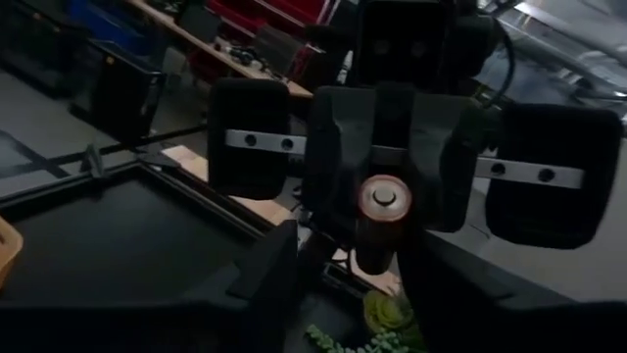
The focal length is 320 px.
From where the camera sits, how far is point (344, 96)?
0.471ft

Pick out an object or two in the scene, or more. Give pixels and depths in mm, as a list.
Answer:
- copper-and-black cylindrical battery (378, 221): 86 mm

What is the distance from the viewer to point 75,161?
1.756m

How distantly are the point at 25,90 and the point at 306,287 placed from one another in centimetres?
253.9

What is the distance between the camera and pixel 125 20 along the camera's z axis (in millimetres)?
2597

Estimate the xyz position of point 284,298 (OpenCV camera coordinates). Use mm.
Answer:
(-8, 32, 84)

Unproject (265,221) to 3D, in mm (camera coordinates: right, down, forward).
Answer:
(-99, 81, 621)

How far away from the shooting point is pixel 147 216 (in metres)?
0.504

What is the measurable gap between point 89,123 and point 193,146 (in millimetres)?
698

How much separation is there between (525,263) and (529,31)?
13.195 ft

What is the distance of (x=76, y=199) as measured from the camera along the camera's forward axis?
0.463m

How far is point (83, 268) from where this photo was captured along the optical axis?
38.0cm

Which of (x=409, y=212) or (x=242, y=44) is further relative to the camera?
(x=242, y=44)

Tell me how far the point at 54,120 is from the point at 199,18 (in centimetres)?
121.2

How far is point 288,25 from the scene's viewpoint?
300.4 cm

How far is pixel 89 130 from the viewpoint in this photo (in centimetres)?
204.8

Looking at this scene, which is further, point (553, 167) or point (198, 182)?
point (198, 182)

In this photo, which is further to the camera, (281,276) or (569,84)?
(569,84)
